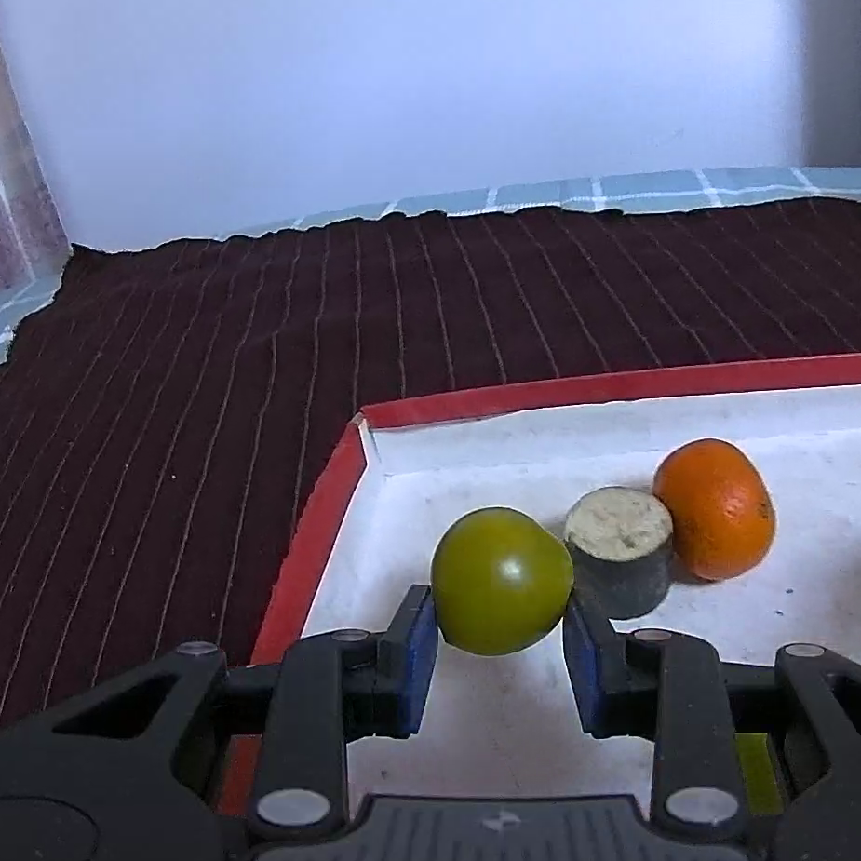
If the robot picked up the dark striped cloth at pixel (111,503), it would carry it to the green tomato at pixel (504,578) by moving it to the right in the frame.
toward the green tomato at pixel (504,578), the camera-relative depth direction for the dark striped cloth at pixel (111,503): closer
